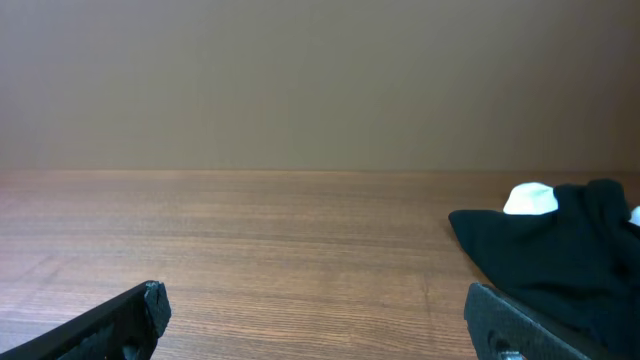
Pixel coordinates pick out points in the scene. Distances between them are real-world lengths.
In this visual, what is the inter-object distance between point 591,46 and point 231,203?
61.1cm

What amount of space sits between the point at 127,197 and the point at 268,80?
1.061ft

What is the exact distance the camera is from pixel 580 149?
22.17 inches

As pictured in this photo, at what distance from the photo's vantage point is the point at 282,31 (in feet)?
1.732

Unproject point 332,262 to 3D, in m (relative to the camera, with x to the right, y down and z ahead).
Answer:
(0.019, 0.101, 0.391)

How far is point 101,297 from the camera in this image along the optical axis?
0.354 meters

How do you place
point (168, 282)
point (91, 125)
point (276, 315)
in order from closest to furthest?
point (276, 315) → point (168, 282) → point (91, 125)

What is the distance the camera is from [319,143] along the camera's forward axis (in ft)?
2.007

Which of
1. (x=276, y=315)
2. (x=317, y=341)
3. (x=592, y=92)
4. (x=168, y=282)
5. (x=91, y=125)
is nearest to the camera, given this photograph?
(x=317, y=341)

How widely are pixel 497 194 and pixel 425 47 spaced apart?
26.4 centimetres

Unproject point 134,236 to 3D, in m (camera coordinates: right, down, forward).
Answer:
(-0.260, 0.082, 0.458)

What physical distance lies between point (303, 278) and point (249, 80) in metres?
0.366

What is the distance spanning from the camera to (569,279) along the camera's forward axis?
0.323 m

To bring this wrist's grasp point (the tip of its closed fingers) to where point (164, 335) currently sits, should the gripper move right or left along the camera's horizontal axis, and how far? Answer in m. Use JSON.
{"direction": "left", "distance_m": 0.145}

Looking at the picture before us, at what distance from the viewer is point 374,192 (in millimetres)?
548

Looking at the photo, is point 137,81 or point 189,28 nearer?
point 189,28

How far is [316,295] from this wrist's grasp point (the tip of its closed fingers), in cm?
26.6

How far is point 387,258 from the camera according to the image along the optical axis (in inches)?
15.51

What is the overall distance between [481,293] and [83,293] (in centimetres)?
42.4

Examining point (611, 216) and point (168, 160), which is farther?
point (168, 160)

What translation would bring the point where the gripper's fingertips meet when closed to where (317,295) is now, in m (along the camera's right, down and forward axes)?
(0.001, 0.089, 0.250)

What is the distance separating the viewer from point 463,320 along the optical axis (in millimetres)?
307

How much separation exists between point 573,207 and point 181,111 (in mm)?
638

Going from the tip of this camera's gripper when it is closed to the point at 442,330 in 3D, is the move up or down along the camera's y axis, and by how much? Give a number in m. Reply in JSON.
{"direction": "down", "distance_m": 0.106}

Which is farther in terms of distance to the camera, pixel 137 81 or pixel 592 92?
pixel 137 81

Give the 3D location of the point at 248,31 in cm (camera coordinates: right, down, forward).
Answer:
(-11.3, -24.3, 53.4)

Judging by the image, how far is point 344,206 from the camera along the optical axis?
20.11 inches
